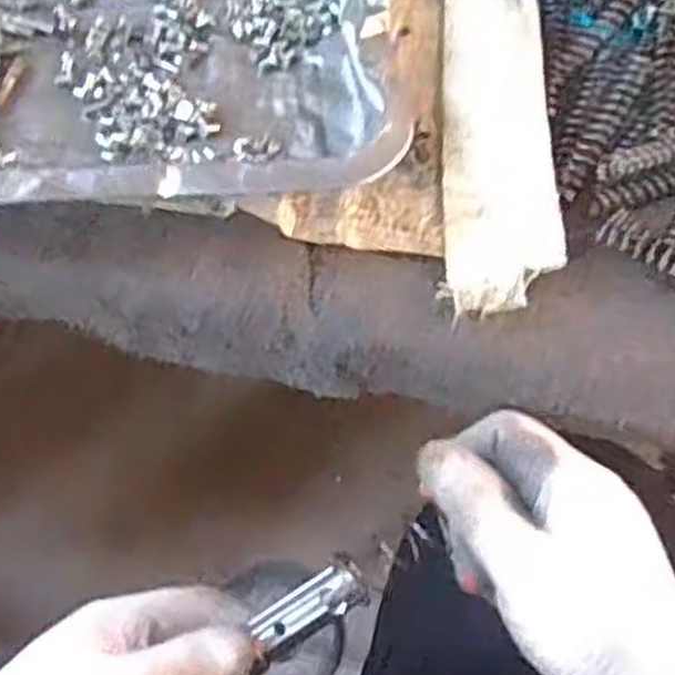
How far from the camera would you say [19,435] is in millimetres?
906

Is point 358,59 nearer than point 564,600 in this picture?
No

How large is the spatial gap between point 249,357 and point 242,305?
30mm

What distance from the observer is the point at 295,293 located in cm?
34.9

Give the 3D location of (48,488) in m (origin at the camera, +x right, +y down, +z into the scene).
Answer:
(-0.309, 0.161, 0.915)

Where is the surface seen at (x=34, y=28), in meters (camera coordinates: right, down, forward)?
(-0.133, -0.136, 0.377)

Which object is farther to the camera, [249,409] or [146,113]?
[249,409]

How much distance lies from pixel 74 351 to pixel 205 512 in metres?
0.22

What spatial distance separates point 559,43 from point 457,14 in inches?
1.85

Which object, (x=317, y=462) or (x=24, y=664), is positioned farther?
(x=317, y=462)

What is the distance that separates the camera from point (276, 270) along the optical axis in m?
0.35

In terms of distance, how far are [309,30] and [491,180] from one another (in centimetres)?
10.3

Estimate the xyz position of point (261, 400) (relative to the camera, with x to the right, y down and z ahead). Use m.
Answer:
(-0.083, 0.067, 0.936)

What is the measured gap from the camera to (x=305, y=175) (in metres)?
0.33

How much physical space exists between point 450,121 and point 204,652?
24.0 cm

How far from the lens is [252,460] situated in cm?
93.0

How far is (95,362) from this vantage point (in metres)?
0.93

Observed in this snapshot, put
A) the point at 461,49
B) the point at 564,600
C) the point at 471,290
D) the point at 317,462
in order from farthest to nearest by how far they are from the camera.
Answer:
the point at 317,462 → the point at 461,49 → the point at 471,290 → the point at 564,600

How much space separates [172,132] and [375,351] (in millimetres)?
122

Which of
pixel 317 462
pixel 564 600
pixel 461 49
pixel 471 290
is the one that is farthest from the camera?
pixel 317 462

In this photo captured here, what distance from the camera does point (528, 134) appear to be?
37.7 centimetres

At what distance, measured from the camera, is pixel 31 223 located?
1.113 ft

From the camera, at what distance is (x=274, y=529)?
2.990ft
